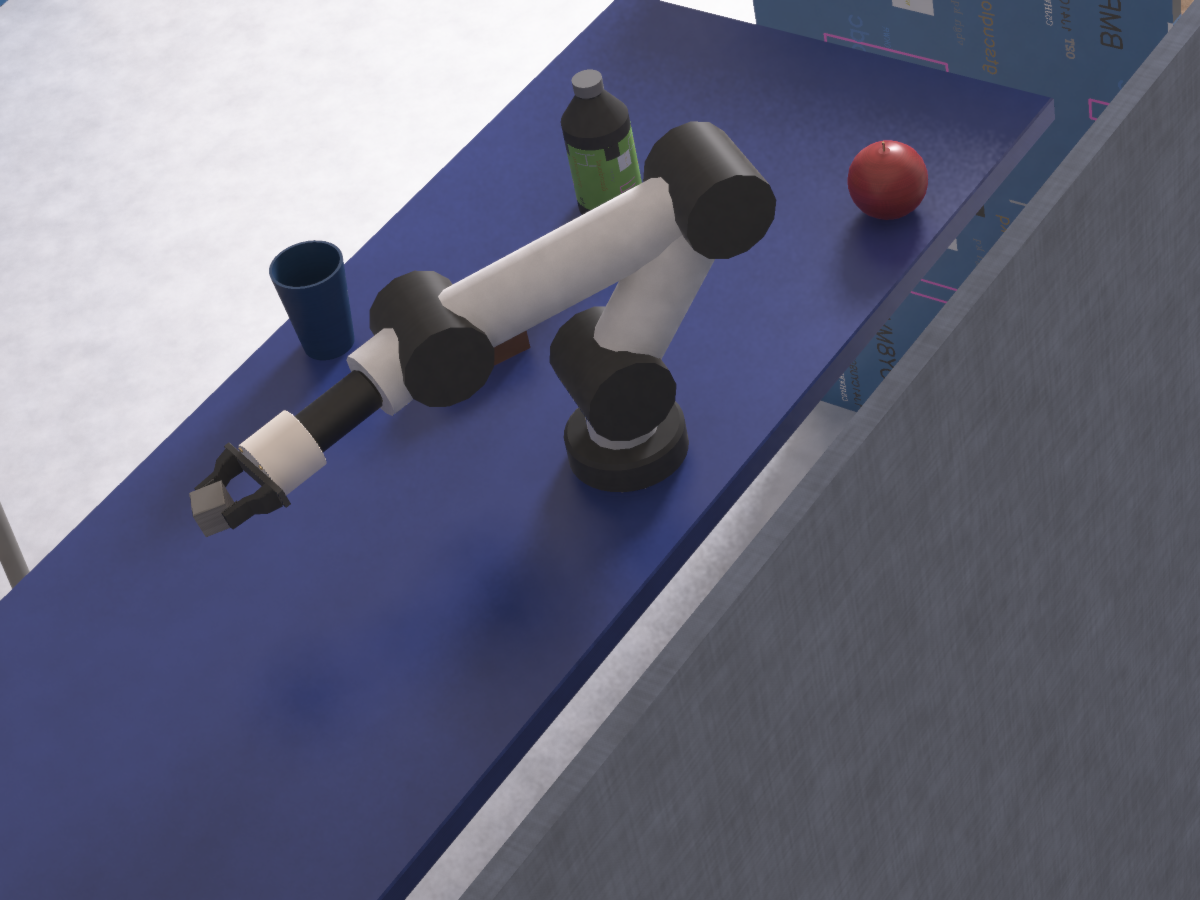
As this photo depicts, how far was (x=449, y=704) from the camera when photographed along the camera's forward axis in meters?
2.447

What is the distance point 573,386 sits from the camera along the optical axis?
2555 mm

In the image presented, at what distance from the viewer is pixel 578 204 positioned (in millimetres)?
2911

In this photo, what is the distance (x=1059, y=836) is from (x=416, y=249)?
34.24 inches

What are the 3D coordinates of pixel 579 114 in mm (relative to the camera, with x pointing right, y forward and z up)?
(-20, 2826, 330)

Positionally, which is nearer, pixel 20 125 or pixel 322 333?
pixel 322 333

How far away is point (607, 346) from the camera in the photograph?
253.7cm

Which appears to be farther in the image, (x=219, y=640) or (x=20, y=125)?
(x=20, y=125)

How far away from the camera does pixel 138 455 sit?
158.80 inches

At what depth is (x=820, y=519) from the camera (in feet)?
6.700

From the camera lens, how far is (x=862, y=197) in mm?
2794

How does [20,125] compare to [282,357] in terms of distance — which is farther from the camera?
[20,125]

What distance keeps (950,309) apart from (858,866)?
1.499ft

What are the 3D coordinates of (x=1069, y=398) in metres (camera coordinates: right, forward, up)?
(0.386, 2.361, 0.042)

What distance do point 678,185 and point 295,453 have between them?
15.82 inches

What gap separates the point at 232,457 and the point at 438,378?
19.2cm

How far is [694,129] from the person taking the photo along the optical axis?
2.494 metres
